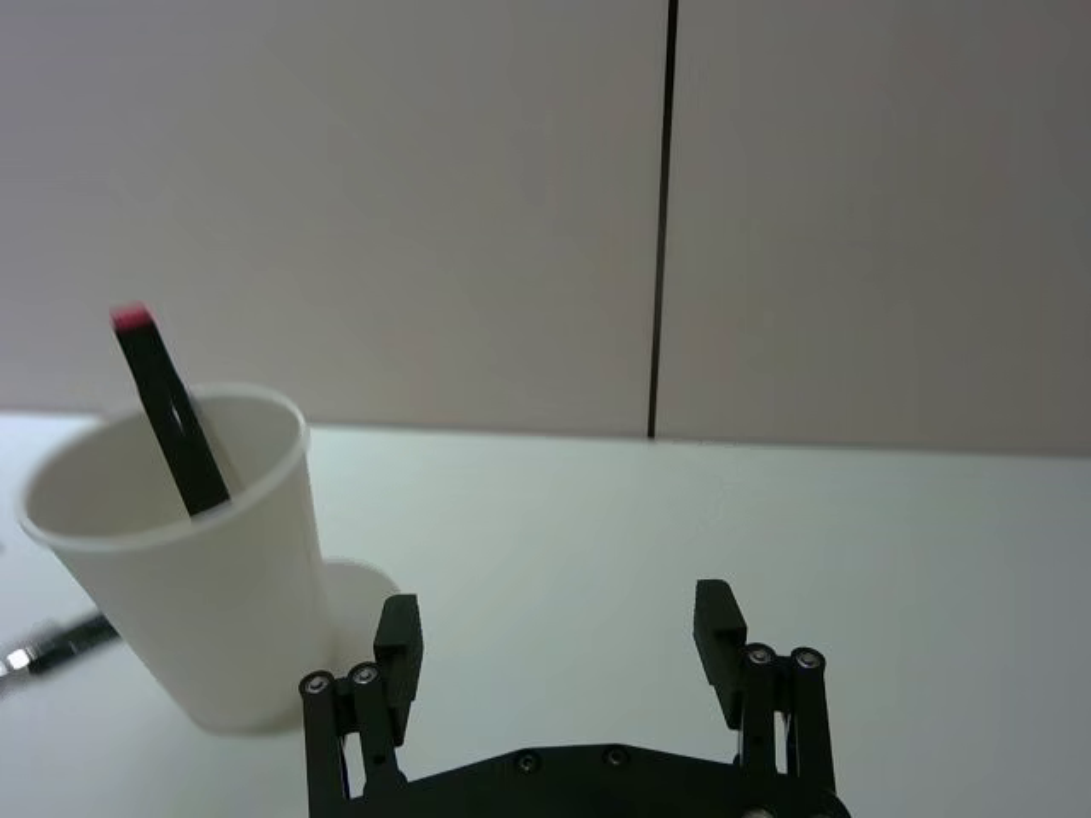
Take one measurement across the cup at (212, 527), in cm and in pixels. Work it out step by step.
Physical size ≈ 13.3 cm
Endpoints: (116, 417), (328, 659)
Size in the image = √((328 - 116)² + (659 - 417)²) = 322 px
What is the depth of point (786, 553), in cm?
35.5
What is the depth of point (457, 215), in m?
0.358
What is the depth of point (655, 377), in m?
0.397
